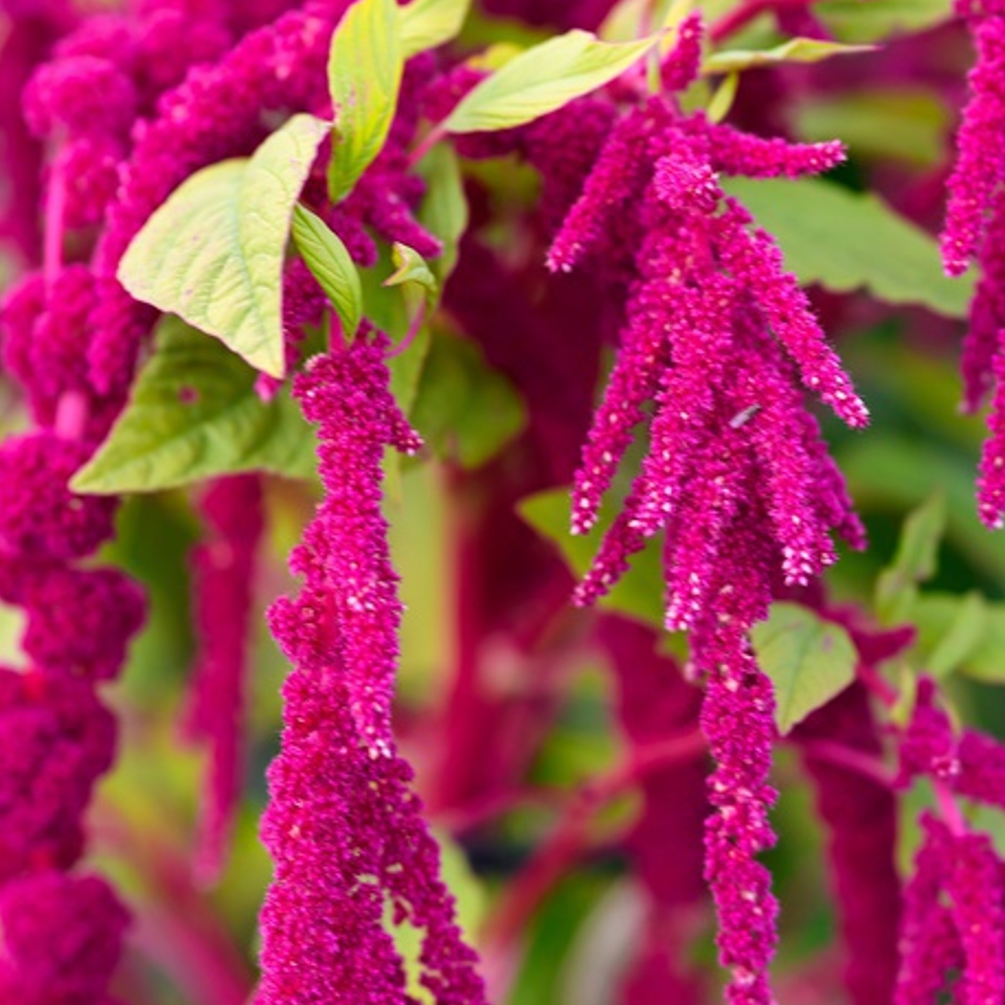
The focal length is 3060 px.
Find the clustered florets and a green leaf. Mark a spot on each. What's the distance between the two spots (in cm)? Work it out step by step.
Clustered florets: pixel (716, 466), depth: about 69.0 cm
Green leaf: pixel (229, 246), depth: about 70.7 cm
Gap in the image plane: about 12.4 cm
Depth gap = 70.7 - 69.0 = 1.7 cm
Total distance = sqrt(gap in the image plane^2 + depth gap^2) = sqrt(12.4^2 + 1.7^2) = 12.5 cm
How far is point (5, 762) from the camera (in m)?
0.77
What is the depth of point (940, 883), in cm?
76.6
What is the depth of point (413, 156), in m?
0.77
